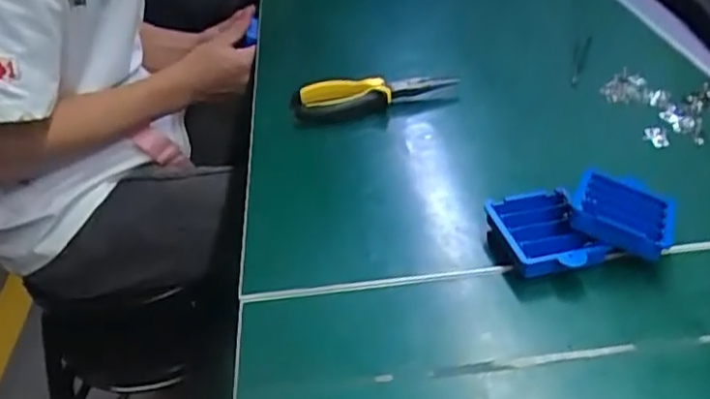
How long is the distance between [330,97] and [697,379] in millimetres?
418

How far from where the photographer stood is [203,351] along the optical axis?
2.939 feet

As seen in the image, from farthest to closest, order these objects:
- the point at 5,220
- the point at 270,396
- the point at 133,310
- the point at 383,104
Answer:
1. the point at 133,310
2. the point at 5,220
3. the point at 383,104
4. the point at 270,396

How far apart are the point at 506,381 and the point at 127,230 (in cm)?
54.8

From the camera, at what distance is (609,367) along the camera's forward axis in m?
0.378

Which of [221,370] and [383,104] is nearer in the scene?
[383,104]

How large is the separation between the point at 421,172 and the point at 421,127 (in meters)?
0.083

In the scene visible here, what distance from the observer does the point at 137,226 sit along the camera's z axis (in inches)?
31.24

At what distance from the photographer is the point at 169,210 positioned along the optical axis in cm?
78.8

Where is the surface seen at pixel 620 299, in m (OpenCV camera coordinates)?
(0.166, 0.063, 0.421)

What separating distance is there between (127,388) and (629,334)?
743 mm

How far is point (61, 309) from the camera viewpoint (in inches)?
36.46

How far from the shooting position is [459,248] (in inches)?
18.78

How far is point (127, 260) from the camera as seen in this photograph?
0.792m

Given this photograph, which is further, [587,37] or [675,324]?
[587,37]

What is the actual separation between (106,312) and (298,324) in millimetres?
566

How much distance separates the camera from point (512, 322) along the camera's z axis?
1.347ft

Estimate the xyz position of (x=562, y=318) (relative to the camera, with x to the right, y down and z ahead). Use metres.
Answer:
(0.127, 0.073, 0.413)

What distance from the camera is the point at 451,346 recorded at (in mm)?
397

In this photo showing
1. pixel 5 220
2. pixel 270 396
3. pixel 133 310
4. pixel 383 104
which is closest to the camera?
pixel 270 396

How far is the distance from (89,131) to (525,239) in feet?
1.903

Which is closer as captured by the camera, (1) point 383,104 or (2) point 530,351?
(2) point 530,351

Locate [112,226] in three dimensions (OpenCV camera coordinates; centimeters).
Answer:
(-28.4, 3.1, 78.9)
